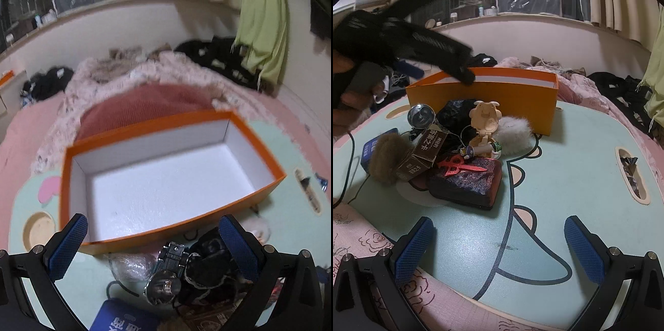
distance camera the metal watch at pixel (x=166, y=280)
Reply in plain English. Roughly 12.4 cm.
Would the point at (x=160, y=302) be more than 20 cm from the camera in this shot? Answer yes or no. No.
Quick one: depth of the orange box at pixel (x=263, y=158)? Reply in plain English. Around 17.9 cm.
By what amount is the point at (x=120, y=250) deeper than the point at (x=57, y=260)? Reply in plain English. The point at (x=120, y=250) is farther by 10.0 cm.
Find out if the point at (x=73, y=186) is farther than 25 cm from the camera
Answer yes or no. No.
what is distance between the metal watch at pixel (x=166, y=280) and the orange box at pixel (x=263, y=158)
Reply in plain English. The distance is about 18.4 cm.
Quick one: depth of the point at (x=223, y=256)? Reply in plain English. Roughly 12.6 cm from the viewpoint.
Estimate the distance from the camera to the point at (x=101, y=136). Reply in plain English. 19.1 cm from the camera.
